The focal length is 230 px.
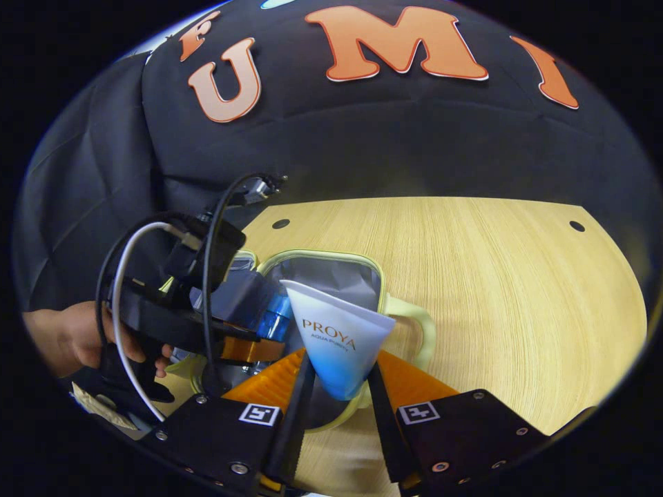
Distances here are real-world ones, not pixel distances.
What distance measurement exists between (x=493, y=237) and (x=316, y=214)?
45.5 centimetres

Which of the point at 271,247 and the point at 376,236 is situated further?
the point at 271,247

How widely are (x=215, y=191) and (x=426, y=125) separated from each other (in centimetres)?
72.2

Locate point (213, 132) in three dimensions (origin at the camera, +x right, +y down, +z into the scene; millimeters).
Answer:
(-365, -406, 518)

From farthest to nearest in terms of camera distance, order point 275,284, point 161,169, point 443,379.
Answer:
point 161,169
point 275,284
point 443,379

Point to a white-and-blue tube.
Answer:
(339, 338)

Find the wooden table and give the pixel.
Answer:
(499, 290)

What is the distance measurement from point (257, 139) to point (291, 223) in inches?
11.47

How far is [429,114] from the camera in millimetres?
357

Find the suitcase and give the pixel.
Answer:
(368, 266)

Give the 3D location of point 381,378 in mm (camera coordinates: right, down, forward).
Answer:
(26, 79, 97)

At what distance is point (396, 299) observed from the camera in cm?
27.1

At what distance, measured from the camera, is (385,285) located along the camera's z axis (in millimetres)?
267

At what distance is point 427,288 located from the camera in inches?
12.80

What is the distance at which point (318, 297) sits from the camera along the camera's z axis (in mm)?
97

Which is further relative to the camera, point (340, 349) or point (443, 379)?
point (443, 379)

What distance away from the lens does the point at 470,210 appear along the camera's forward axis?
18.31 inches

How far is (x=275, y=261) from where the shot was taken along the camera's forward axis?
367 millimetres

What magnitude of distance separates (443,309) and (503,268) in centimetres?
15.6

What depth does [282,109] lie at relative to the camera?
17.00 inches
